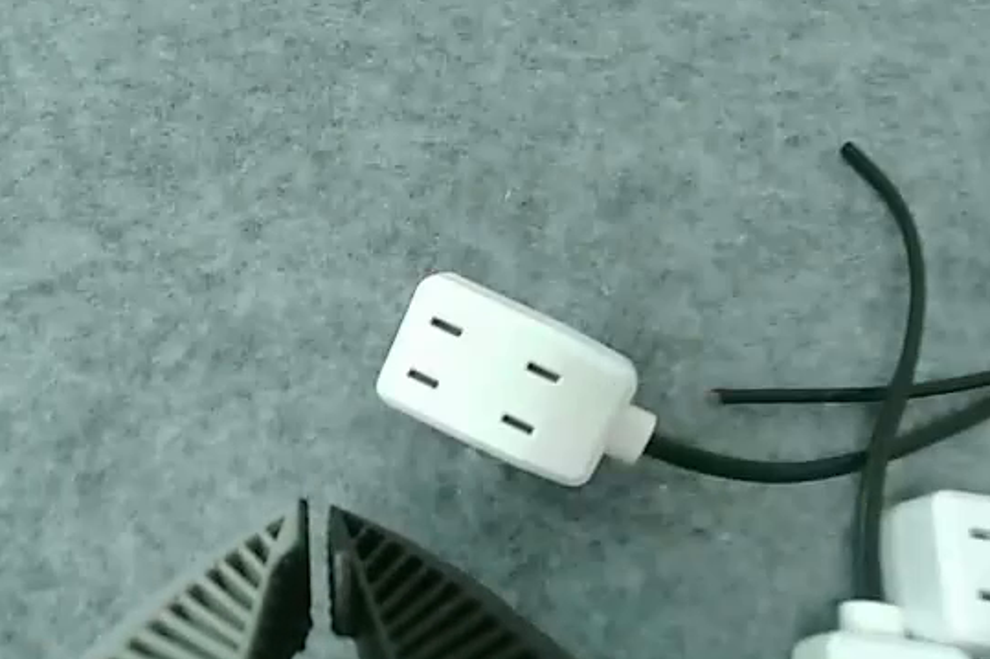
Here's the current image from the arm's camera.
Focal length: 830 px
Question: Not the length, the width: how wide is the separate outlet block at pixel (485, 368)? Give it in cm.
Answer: Roughly 3.0cm.

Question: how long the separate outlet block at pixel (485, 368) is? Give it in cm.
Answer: Roughly 5.6cm.

